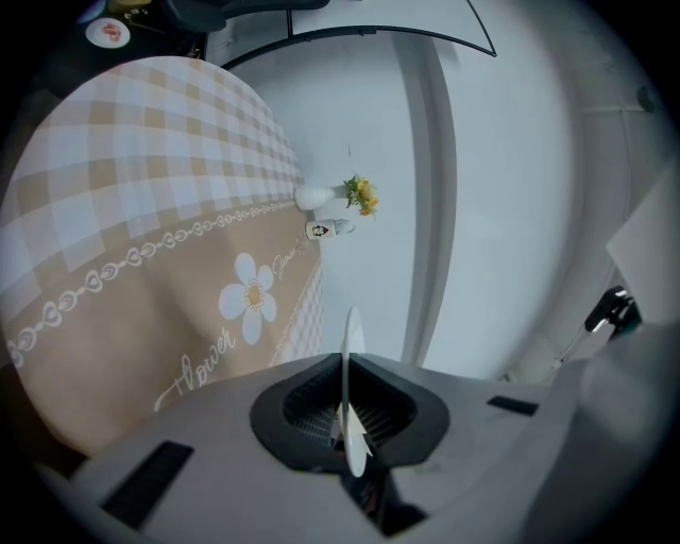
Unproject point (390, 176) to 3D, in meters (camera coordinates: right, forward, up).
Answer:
(0.239, 0.681, 0.455)

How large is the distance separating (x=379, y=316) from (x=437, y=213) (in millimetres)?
704

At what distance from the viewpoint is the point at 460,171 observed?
526 mm

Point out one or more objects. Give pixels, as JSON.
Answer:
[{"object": "plate", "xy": [355, 453]}]

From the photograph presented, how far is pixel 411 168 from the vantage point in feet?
2.140

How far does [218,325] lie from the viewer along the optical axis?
0.188 meters

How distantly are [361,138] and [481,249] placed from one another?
0.810 meters

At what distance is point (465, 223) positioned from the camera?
62.0 centimetres

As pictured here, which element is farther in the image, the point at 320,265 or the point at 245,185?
the point at 320,265

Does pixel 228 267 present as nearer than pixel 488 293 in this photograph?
Yes

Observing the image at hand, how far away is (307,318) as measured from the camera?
56.4cm

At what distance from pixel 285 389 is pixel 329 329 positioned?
1.081 meters

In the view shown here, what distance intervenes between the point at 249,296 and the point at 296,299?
23.1 centimetres

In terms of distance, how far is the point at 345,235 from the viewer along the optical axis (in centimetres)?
81.2

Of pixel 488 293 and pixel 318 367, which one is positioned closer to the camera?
pixel 318 367

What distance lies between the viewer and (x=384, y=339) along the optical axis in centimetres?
110.6

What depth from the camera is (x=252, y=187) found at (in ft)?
0.984

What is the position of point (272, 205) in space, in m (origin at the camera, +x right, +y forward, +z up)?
(-0.180, 0.387, 0.176)
